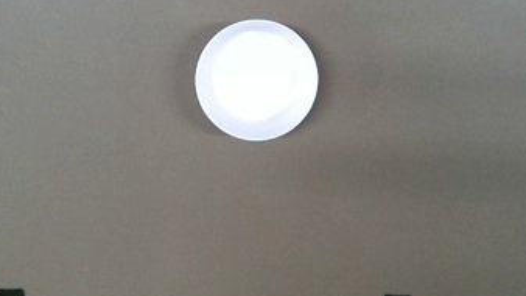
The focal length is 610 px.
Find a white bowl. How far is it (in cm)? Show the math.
Position in the image: (257, 67)
Edges: (195, 81), (318, 81)
Size in the image = 318 - 195 = 123 px
Real size ~ 12.3 cm
Distance from the camera = focal length * real size / size in the image = 610 * 12.3 / 123 = 61.0 cm
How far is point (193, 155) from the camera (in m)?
0.648
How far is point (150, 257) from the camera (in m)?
0.668
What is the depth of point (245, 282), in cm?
67.2
